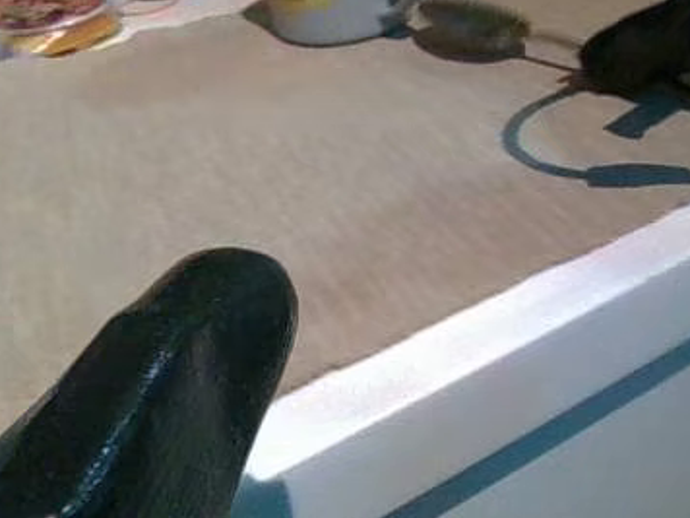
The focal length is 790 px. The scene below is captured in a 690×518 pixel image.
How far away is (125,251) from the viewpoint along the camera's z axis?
281 millimetres

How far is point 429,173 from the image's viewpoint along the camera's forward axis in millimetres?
292

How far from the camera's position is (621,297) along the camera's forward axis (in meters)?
0.22

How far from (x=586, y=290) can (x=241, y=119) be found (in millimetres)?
190

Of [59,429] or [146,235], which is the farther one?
[146,235]

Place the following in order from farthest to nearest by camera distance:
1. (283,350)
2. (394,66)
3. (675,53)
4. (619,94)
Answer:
1. (394,66)
2. (619,94)
3. (675,53)
4. (283,350)

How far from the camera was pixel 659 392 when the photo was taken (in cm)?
27.9

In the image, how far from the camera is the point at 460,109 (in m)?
0.33

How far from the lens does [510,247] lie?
0.808 feet

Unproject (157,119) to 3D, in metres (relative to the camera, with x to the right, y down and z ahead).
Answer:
(-0.083, -0.064, 0.371)

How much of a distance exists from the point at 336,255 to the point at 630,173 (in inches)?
4.24

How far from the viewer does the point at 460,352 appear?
0.701 ft

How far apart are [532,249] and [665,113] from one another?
0.10m

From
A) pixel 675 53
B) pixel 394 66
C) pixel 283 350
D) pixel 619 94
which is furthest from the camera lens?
pixel 394 66

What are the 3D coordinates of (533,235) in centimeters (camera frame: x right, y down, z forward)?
(6.1, -0.7, 24.9)

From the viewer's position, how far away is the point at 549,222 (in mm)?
254

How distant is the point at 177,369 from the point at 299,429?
13.2cm

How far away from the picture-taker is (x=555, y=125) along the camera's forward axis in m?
0.31

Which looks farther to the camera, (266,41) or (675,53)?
(266,41)

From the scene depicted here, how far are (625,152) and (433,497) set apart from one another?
0.14 m

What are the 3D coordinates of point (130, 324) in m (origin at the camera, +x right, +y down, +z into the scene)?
(-0.020, 0.006, 0.080)

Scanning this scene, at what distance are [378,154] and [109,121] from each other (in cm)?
14.0

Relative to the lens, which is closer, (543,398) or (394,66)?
(543,398)
